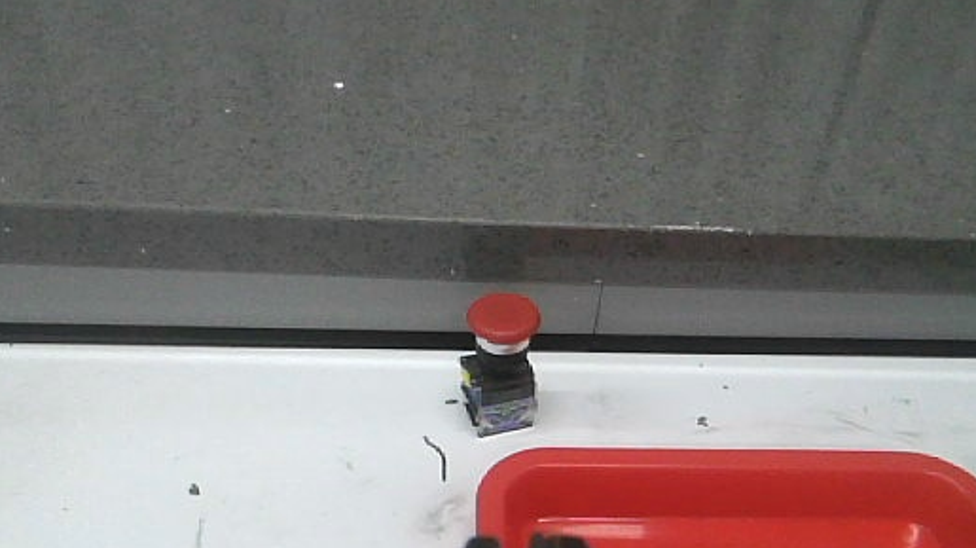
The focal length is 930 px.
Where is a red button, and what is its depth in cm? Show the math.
Location: (505, 319)
Opposite edges: (467, 319), (541, 319)
Span in the image = 541 - 467 = 74 px
True span: about 3.8 cm
Depth = focal length * true span / span in the image = 930 * 3.8 / 74 = 47.8 cm
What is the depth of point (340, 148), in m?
0.55
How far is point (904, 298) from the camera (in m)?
0.57
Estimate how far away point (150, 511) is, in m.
0.47
